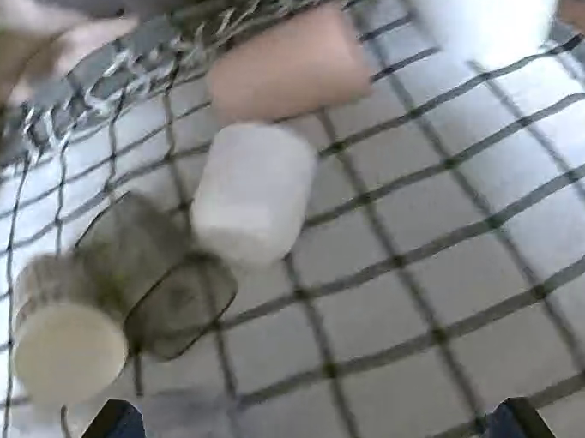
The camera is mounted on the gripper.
the white cup at (248, 213) width (real): 63 mm.
depth at the white cup at (248, 213): 283 mm.
the checked cloth z-depth: 271 mm.
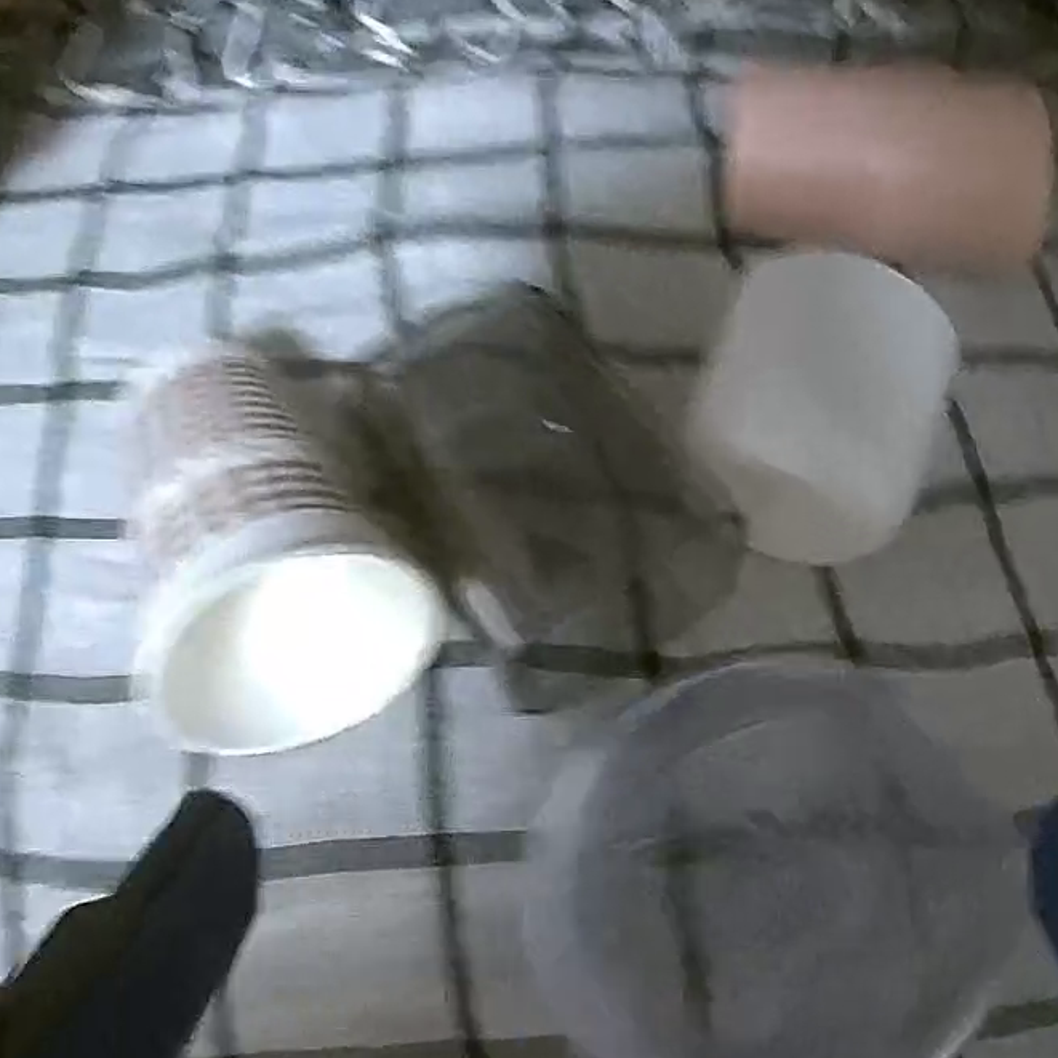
depth at the white cup at (828, 375): 239 mm.
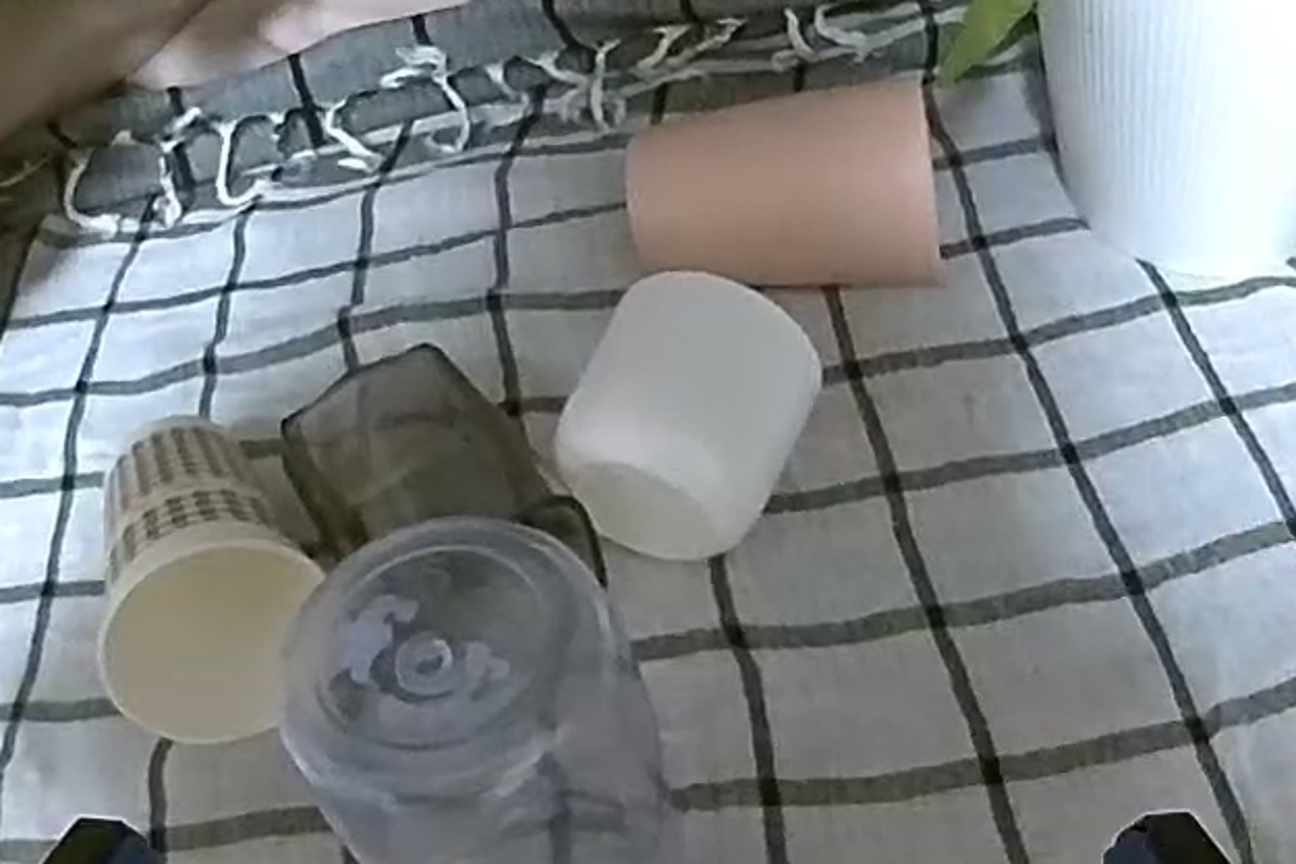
depth at the paper cup at (202, 568): 332 mm.
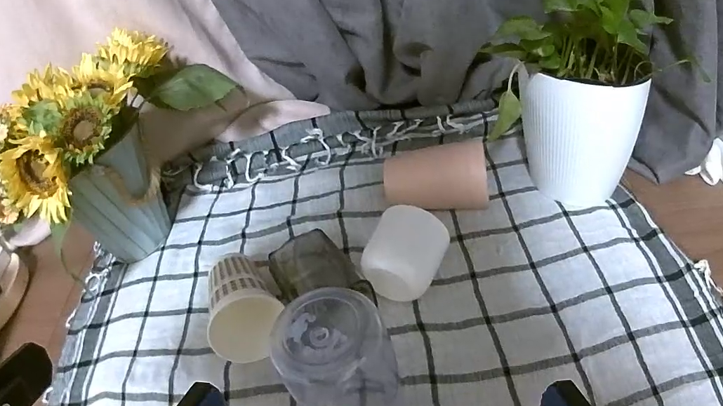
depth at the potted plant at (584, 98): 330 mm.
